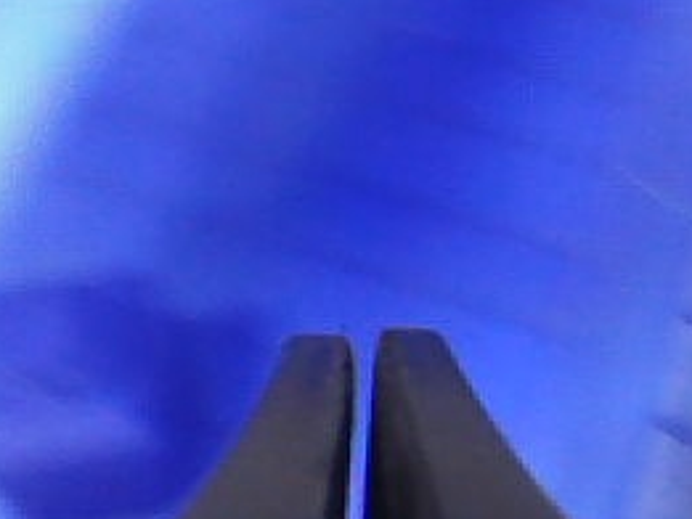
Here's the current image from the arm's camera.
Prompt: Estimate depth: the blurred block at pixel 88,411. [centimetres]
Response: 39.2 centimetres from the camera.

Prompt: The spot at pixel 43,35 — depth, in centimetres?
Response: The camera is 46.6 centimetres from the spot at pixel 43,35.

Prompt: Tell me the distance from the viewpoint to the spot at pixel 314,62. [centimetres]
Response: The depth is 45.4 centimetres.

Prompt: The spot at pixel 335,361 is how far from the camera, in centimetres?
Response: Roughly 11.7 centimetres.

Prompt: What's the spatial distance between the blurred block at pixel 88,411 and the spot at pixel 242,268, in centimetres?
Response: About 6.3 centimetres apart.

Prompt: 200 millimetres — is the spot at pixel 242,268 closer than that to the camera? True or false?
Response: false

